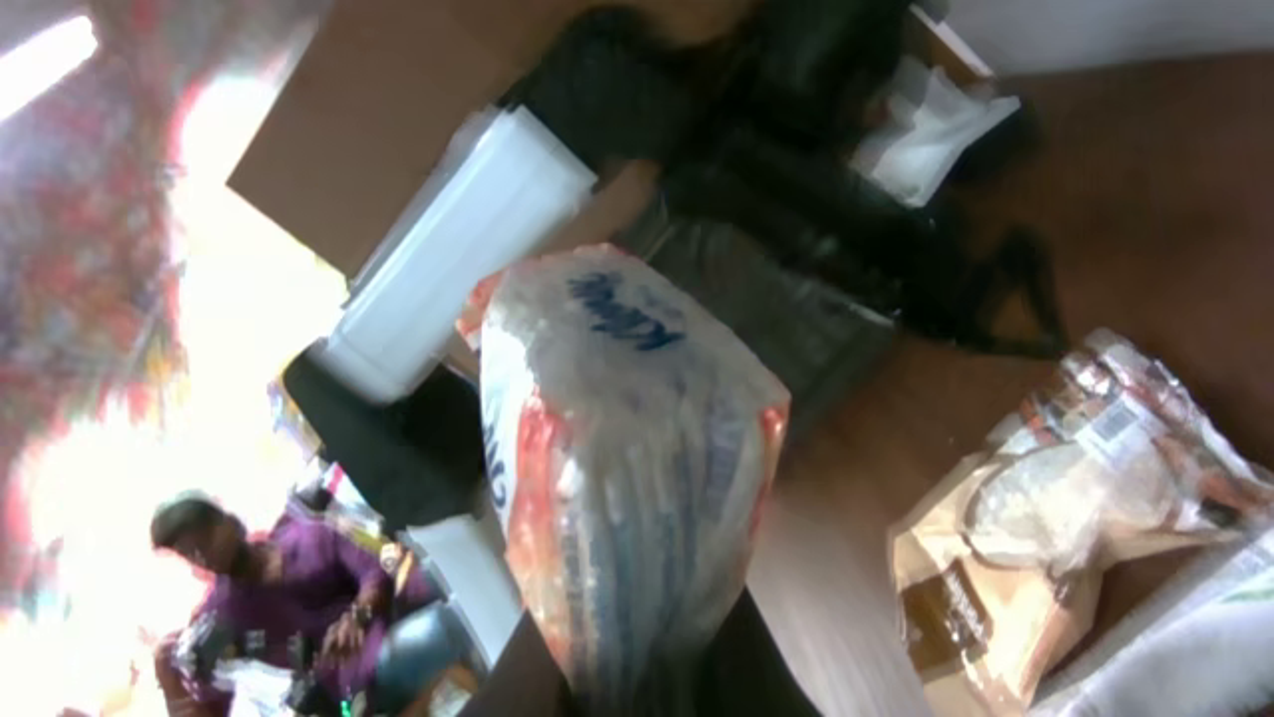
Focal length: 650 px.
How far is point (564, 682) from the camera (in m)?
0.061
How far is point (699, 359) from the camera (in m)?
0.074
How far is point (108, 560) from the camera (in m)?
2.877
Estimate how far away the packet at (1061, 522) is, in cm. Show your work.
Actual size ≈ 22.8 cm
Edges: (909, 652), (1197, 407)
Apparent size = √((1197 − 909)² + (652 − 407)²) = 378 px
Depth = focal length × actual size / apparent size = 650 × 22.8 / 378 = 39.2 cm
